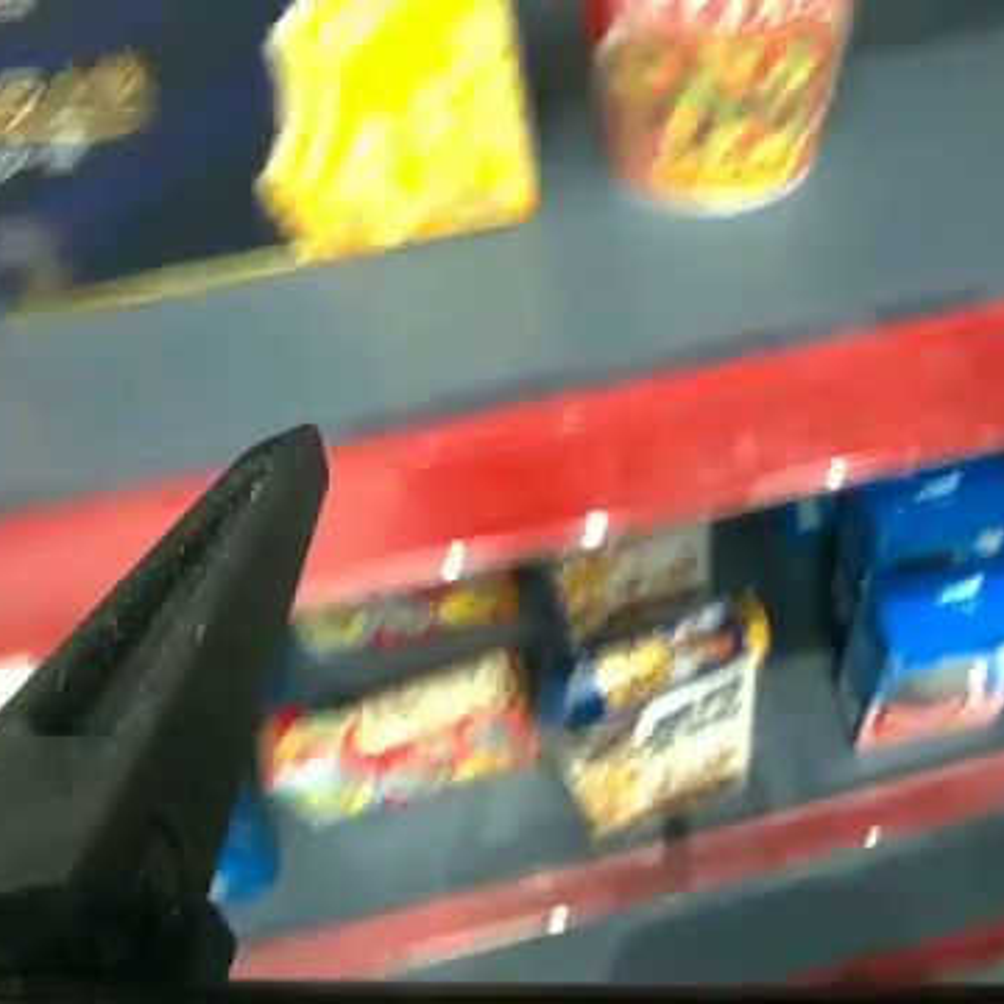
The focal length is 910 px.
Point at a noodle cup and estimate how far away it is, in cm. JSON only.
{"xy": [723, 101], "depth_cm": 24.5}
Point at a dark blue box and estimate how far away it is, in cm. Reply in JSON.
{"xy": [193, 140], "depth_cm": 23.4}
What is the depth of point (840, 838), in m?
0.604
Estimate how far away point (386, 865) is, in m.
0.581
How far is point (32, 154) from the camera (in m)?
0.228
